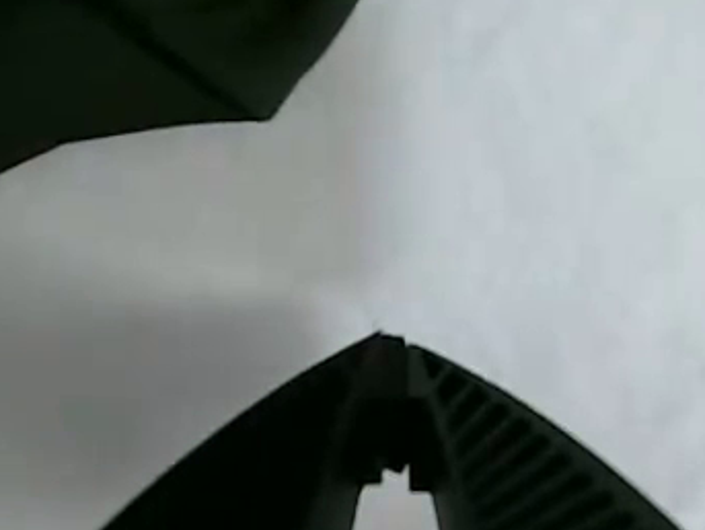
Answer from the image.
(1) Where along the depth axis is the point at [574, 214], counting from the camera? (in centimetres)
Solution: 12.6
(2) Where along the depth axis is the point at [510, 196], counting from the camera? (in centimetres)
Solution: 12.6
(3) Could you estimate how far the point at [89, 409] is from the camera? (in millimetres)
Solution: 147
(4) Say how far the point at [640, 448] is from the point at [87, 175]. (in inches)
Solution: 3.6
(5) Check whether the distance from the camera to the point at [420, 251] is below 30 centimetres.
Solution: Yes
